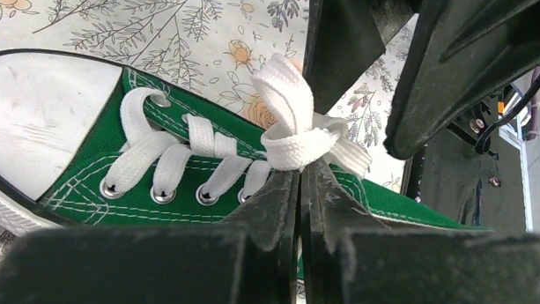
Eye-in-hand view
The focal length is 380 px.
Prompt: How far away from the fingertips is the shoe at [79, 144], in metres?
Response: 0.088

